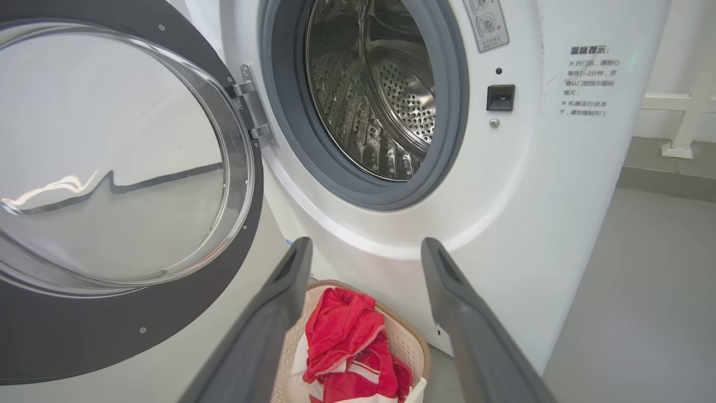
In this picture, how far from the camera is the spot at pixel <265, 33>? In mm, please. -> 382
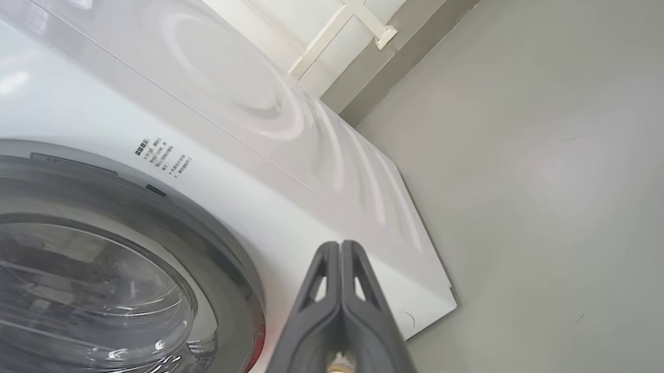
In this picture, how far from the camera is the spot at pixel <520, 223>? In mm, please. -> 597
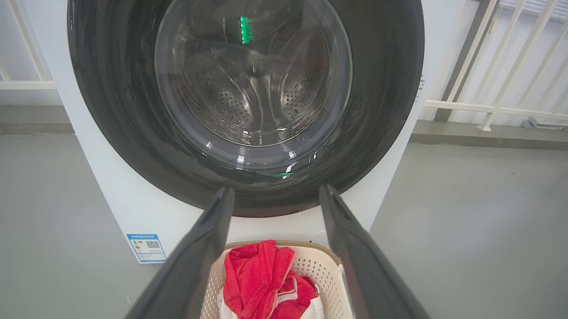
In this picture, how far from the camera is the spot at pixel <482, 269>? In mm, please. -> 659
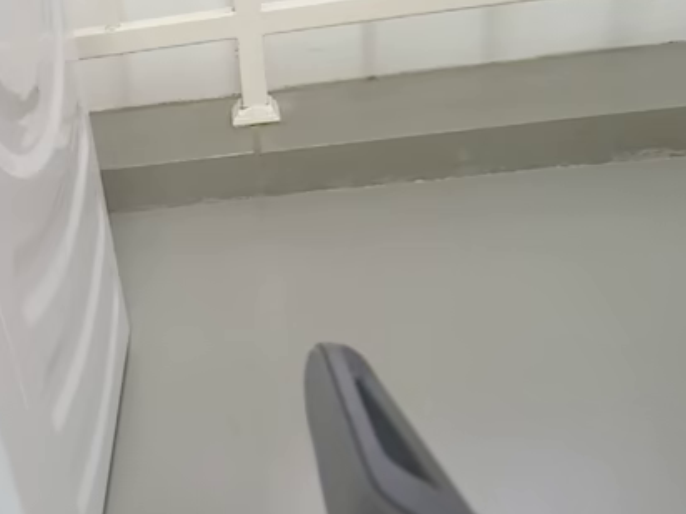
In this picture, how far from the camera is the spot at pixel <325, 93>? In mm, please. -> 1457
